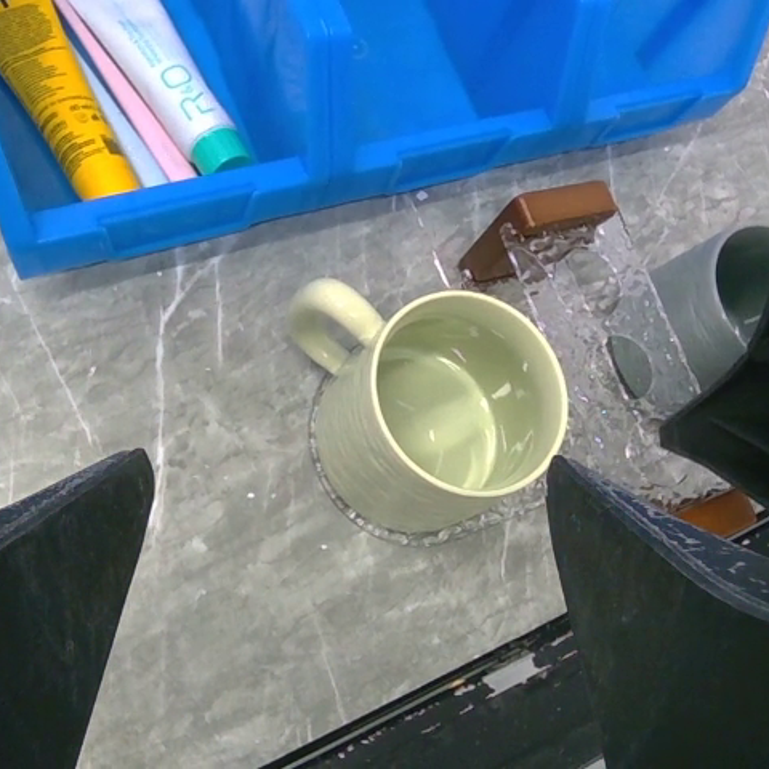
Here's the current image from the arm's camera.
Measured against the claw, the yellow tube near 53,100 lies left.
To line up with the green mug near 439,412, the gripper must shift right.
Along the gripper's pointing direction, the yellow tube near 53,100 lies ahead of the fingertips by 24.7 cm.
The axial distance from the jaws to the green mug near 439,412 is 14.9 cm.
